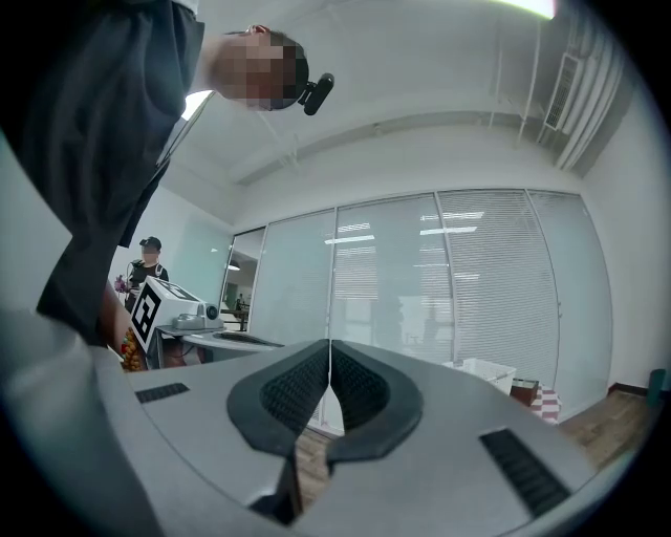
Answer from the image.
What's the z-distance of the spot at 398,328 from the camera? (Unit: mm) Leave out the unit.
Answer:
1225
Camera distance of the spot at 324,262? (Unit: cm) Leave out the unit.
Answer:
167.3
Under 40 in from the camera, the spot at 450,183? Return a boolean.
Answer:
false
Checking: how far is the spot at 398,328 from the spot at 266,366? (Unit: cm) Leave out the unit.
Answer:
137.4
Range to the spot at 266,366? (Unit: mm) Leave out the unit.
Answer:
74
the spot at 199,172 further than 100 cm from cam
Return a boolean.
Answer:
true
